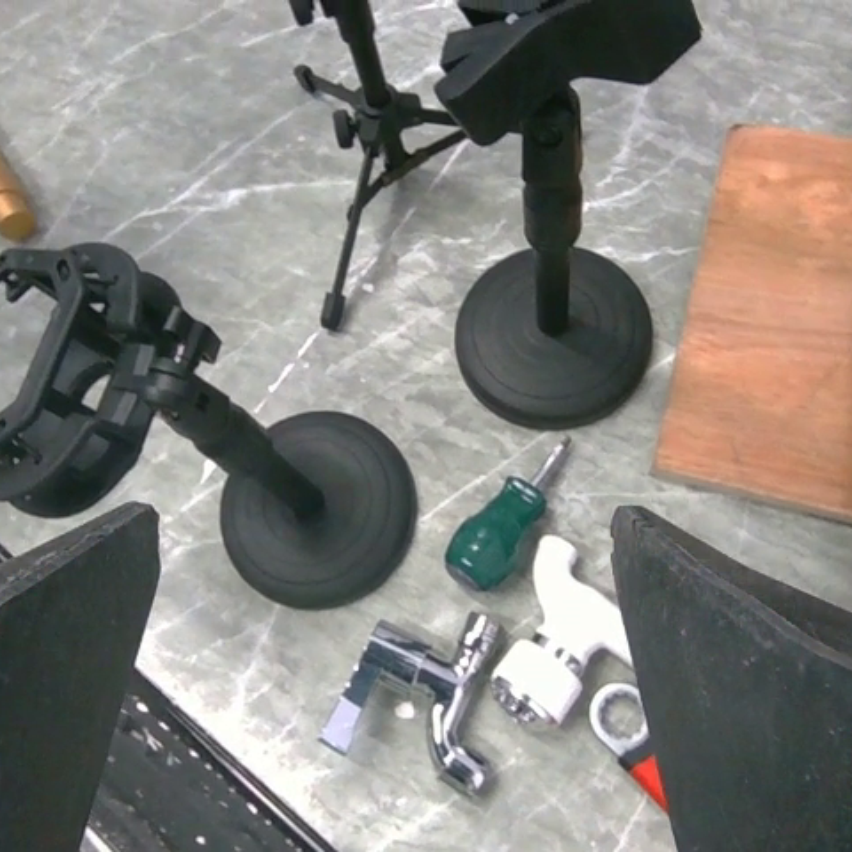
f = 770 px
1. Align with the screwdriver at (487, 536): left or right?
right
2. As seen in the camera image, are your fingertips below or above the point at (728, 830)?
above
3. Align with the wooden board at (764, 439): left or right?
right
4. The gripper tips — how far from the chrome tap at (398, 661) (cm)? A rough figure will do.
~24 cm
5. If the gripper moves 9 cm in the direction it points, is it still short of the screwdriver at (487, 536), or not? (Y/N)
Y
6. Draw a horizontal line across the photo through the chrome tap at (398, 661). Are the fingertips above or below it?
above
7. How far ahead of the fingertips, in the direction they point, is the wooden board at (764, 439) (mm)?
~164 mm
